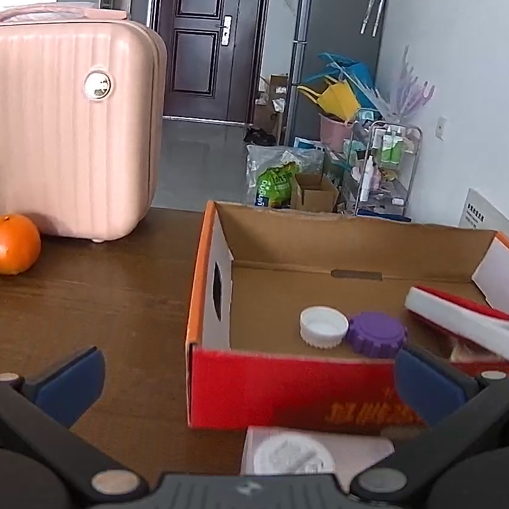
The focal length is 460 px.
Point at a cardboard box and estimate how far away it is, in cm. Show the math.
Location: (312, 192)
Opposite edges: (291, 191), (338, 195)
Size in the image = √((338 - 291)² + (195 - 191)²) = 47 px
Real size ≈ 23.8 cm
Distance = focal length × real size / size in the image = 460 × 23.8 / 47 = 232.9 cm
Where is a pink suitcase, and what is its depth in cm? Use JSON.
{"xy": [64, 82], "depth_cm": 39.5}
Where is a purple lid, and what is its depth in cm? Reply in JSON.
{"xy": [376, 335], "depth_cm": 36.1}
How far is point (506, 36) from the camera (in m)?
1.242
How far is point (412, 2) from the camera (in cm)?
214.3
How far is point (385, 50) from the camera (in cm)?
264.6
